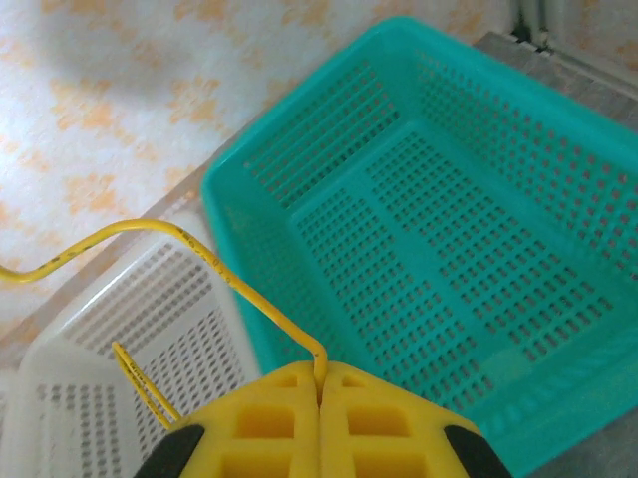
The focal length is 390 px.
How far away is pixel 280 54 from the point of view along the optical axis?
1.240ft

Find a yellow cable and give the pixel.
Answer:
(200, 254)

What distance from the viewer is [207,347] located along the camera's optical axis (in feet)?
1.41

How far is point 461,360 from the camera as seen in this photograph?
0.30 meters

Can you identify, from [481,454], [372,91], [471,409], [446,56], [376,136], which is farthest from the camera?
[376,136]

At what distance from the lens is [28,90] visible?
1.034 ft

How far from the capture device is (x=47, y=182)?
369 mm

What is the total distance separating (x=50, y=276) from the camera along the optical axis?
0.44m

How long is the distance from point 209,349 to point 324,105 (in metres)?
0.29

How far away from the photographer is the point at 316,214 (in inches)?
17.41

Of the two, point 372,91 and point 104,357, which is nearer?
point 372,91

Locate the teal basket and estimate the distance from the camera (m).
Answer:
(469,229), 0.344 m

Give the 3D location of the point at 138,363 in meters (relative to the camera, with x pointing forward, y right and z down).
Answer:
(0.467, -0.223, 0.155)

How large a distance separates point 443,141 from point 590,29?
0.19m

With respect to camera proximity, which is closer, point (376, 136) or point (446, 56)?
point (446, 56)

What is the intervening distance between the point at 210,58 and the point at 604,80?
0.39m

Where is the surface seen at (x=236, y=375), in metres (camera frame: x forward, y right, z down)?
(0.392, -0.087, 0.142)

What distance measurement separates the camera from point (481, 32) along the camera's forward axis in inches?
17.78

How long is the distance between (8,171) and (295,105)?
27.1cm
